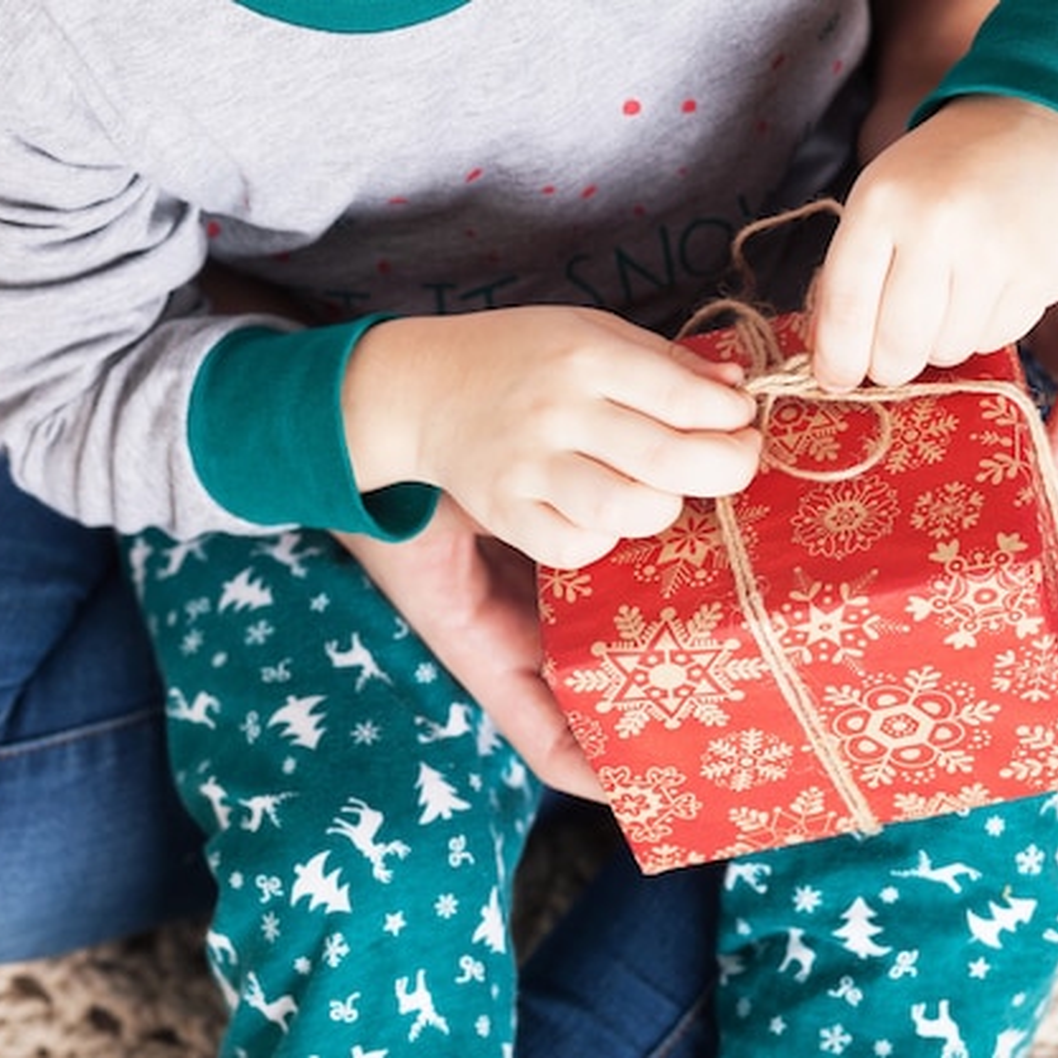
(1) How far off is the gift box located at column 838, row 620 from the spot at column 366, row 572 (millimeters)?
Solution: about 209 millimeters
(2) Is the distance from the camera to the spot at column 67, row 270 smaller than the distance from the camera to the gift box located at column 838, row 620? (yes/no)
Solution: no
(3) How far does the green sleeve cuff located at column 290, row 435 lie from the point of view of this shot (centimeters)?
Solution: about 64.2 centimeters
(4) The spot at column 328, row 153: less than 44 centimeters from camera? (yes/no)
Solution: no
